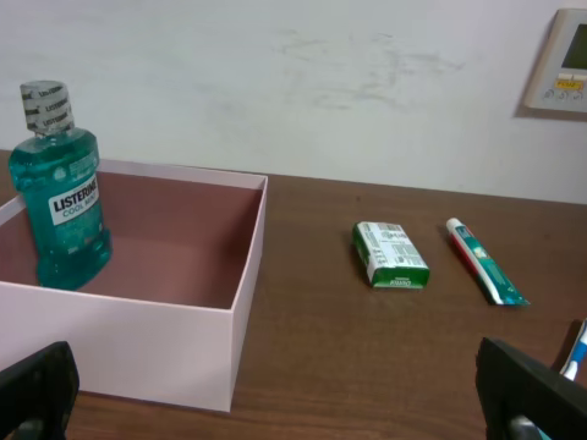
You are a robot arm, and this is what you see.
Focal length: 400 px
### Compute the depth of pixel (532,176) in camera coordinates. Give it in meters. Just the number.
0.641

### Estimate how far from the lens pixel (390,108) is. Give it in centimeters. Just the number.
58.2

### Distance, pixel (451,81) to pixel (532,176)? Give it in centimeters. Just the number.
21.2

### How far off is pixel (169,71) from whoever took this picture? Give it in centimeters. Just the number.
55.0

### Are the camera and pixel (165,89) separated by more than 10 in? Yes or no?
yes

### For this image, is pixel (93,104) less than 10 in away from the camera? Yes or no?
no

